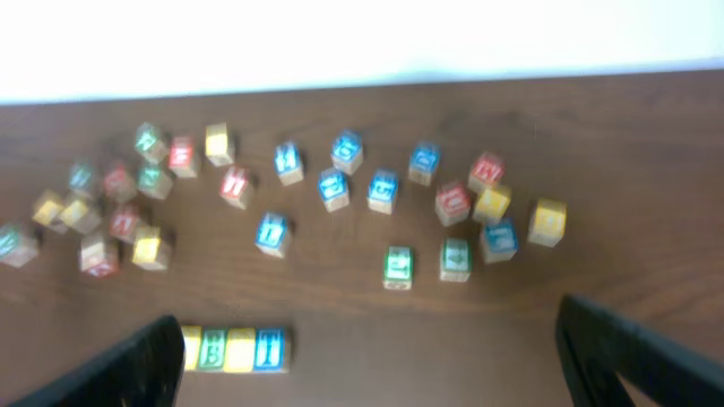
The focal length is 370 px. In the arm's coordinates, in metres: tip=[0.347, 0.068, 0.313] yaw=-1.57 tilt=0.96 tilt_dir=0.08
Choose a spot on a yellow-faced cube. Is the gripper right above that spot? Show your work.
Yellow-faced cube: pixel (493, 199)
Going straight down, the gripper lands at: (394, 395)
Offset right in the picture ≈ 0.123 m
Offset up in the picture ≈ 0.201 m
Picture right, in the arm's axes = (cos(yaw), sin(yaw)) = (cos(-1.57), sin(-1.57)) = (0.001, -1.000)
Picture up, in the arm's axes = (-sin(yaw), cos(yaw)) = (1.000, 0.001)
Move = offset right × picture right + offset up × picture up = 0.123 × (0.001, -1.000) + 0.201 × (1.000, 0.001) = (0.201, -0.123) m
Target = tip + move = (0.347, 0.068) + (0.201, -0.123) = (0.548, -0.055) m
Distance to move = √(0.201² + (-0.123)²) = 0.236 m
Lined up (within 0.02 m)? 0.236 ≥ 0.02, so no
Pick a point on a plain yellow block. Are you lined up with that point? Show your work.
Plain yellow block: pixel (242, 335)
Going straight down, the gripper lands at: (394, 395)
Offset right in the picture ≈ -0.157 m
Offset up in the picture ≈ 0.054 m
Picture right, in the arm's axes = (cos(yaw), sin(yaw)) = (cos(-1.57), sin(-1.57)) = (0.001, -1.000)
Picture up, in the arm's axes = (-sin(yaw), cos(yaw)) = (1.000, 0.001)
Move = offset right × picture right + offset up × picture up = -0.157 × (0.001, -1.000) + 0.054 × (1.000, 0.001) = (0.054, 0.157) m
Target = tip + move = (0.347, 0.068) + (0.054, 0.157) = (0.401, 0.225) m
Distance to move = √(0.054² + 0.157²) = 0.166 m
Lined up (within 0.02 m)? 0.166 ≥ 0.02, so no
